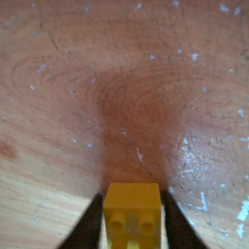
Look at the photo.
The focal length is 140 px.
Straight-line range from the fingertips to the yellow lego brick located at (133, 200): 1.7cm.
